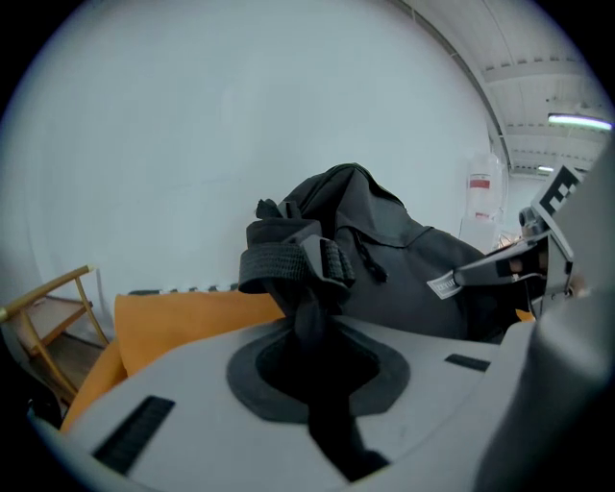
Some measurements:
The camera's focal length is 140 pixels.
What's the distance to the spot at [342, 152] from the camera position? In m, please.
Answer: It's roughly 0.411m from the lens.
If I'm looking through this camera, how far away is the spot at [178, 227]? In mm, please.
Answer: The depth is 325mm.
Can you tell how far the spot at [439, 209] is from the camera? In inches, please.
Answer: I'd estimate 25.3in.
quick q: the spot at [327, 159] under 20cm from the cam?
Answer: nope
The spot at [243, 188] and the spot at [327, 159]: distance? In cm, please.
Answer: It's about 26.0cm.
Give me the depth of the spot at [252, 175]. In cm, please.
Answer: That's 35.6cm.
